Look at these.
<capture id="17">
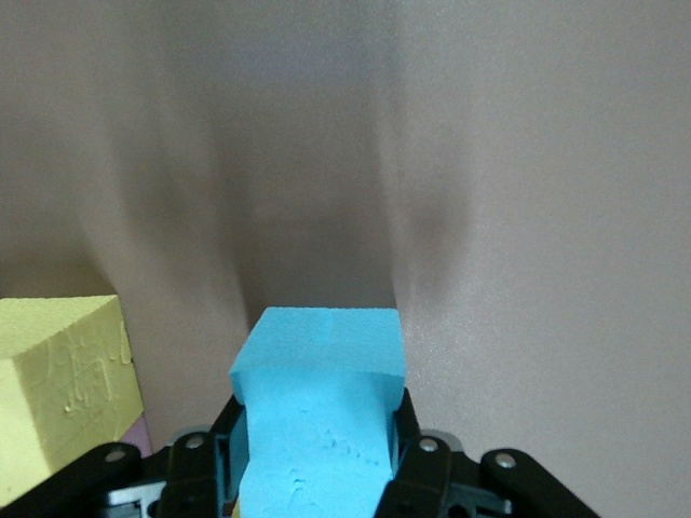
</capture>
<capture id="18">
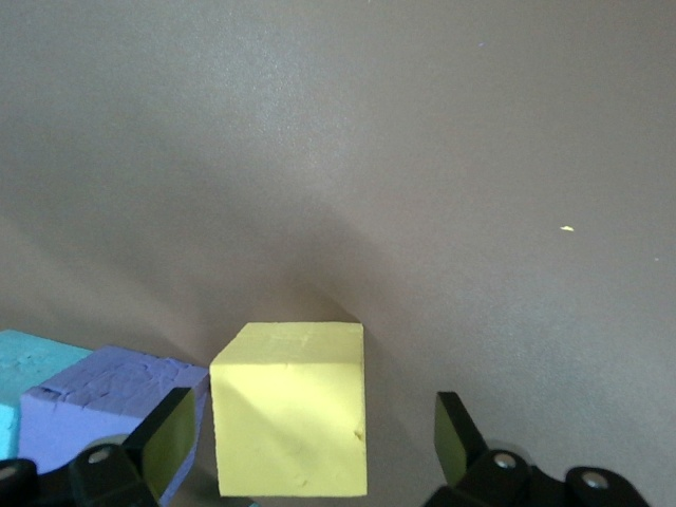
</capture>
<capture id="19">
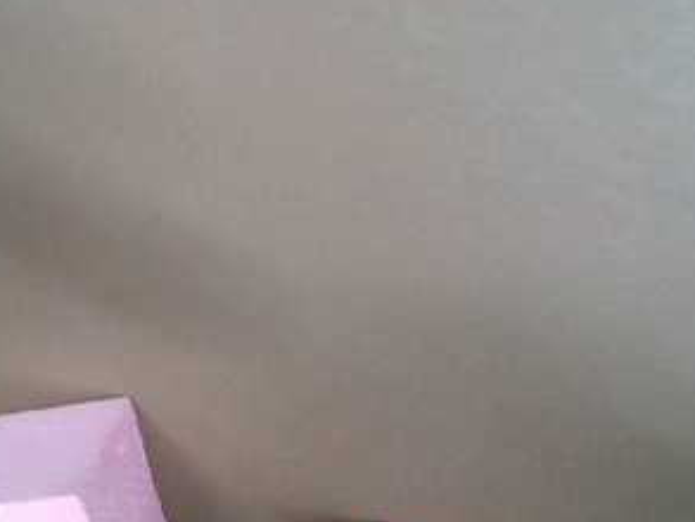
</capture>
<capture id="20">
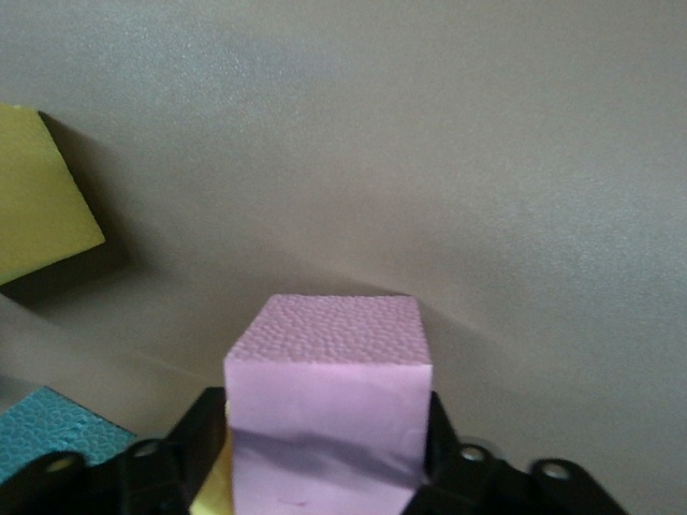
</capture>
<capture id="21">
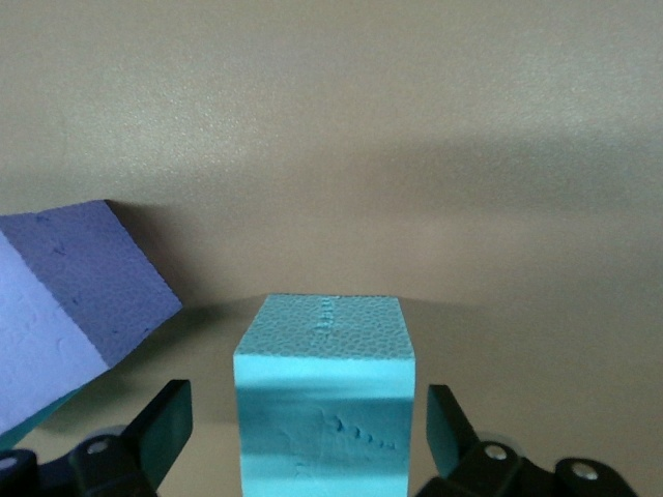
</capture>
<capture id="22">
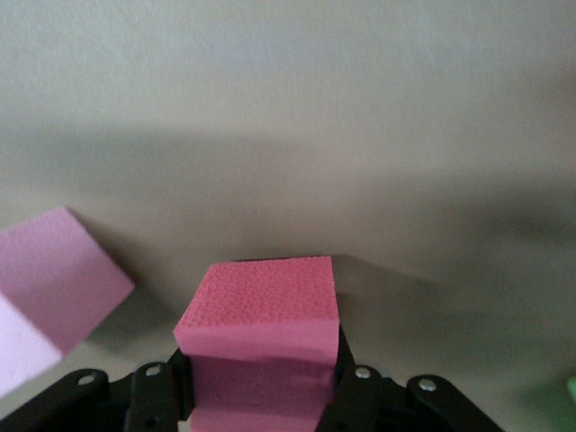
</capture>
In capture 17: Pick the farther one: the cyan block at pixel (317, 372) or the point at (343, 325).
the point at (343, 325)
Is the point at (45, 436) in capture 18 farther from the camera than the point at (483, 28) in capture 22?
yes
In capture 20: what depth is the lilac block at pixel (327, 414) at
11.7 centimeters
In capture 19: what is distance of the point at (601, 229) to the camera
27.5 centimeters
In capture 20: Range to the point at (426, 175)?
16.0 centimeters
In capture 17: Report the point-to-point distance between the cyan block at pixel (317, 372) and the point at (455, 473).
4.8 centimeters
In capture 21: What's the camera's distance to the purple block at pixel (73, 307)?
13.0 centimeters
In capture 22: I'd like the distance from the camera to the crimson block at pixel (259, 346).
12.2 centimeters
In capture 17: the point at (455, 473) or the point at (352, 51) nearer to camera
the point at (455, 473)
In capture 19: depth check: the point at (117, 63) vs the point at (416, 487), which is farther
the point at (416, 487)
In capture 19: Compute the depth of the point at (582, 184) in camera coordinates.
27.1 centimeters
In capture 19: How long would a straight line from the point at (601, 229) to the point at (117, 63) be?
14.6 centimeters
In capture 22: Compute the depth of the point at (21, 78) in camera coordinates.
16.5 centimeters
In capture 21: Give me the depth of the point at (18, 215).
13.1 centimeters
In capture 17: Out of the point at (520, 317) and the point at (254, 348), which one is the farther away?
the point at (520, 317)
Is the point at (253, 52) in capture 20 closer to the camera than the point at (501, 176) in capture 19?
yes
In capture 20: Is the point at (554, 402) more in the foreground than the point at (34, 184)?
no
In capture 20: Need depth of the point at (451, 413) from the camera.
18.3 centimeters
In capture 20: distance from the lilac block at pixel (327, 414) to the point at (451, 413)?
8.7 centimeters
